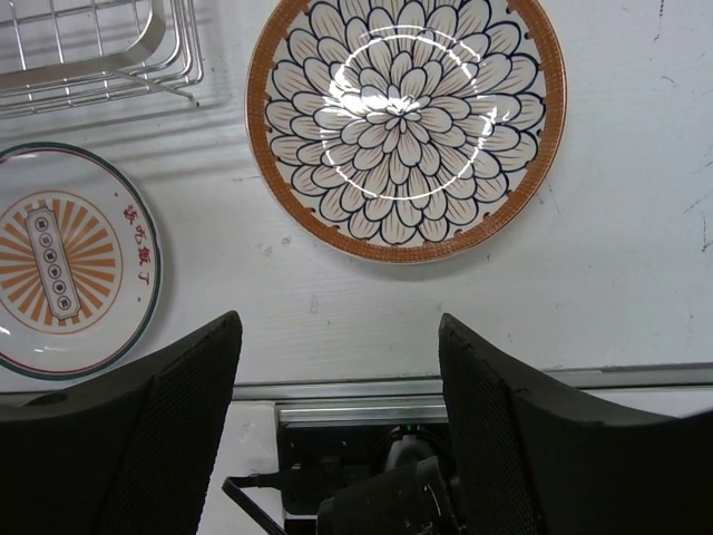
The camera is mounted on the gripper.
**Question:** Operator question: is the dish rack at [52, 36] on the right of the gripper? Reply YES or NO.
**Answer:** NO.

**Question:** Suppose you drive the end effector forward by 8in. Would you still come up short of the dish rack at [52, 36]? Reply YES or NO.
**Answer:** YES.

